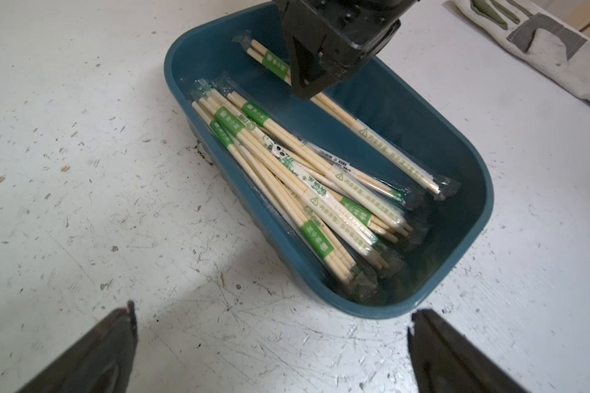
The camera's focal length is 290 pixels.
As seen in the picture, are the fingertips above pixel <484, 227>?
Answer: No.
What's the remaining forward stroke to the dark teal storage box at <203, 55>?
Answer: 22.3 centimetres more.
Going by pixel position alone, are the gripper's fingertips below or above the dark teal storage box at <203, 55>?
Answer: In the picture, the gripper's fingertips are below the dark teal storage box at <203, 55>.
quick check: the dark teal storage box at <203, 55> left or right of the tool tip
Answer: The dark teal storage box at <203, 55>? left.
